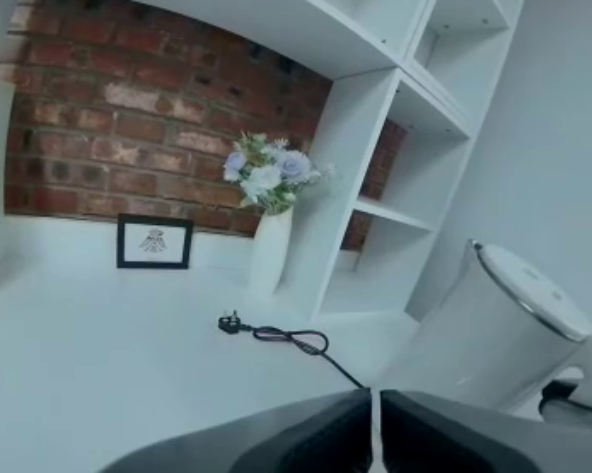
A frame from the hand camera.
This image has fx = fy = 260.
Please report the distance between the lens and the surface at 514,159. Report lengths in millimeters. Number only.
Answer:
639
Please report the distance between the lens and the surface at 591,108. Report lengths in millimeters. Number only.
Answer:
413
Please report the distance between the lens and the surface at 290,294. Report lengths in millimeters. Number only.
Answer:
587
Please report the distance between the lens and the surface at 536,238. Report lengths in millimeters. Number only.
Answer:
545
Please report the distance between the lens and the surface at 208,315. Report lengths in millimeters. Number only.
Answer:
471
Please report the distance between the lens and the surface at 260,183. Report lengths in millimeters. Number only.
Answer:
445
